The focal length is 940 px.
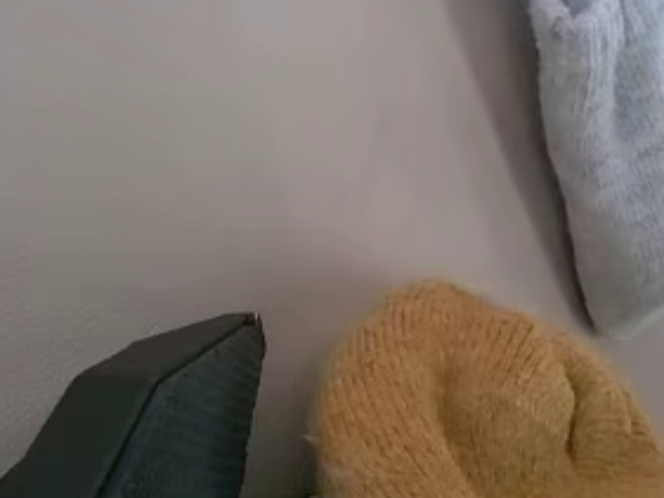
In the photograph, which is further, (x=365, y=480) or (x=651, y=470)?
(x=651, y=470)

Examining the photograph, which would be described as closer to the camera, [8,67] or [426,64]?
[8,67]

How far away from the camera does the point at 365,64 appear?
13.7 cm

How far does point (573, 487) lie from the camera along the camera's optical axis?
112 mm

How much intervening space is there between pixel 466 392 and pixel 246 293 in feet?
0.093

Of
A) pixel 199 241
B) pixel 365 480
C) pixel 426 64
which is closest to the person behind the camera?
pixel 365 480

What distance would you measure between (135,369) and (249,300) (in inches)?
1.12

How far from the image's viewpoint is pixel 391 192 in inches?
5.42

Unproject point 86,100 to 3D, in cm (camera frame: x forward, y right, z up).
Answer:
(10.0, -2.5, 1.5)

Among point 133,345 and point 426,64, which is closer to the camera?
point 133,345

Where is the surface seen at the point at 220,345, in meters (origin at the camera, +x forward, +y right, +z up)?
(0.093, -0.010, -0.010)

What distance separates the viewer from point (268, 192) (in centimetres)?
11.8

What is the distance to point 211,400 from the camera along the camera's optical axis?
0.090m

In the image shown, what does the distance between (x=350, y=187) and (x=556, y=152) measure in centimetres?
5.6

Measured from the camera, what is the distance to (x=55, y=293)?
0.307ft

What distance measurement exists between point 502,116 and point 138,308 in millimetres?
90

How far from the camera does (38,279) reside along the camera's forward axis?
93mm

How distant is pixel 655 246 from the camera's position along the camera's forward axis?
6.84 inches

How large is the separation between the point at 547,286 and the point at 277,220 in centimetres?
7.4

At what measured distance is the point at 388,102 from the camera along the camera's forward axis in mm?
141

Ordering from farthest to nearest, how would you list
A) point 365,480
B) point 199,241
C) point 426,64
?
point 426,64, point 199,241, point 365,480

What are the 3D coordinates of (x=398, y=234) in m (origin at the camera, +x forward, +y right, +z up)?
(0.138, 0.010, 0.002)

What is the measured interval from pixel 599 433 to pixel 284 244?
48mm
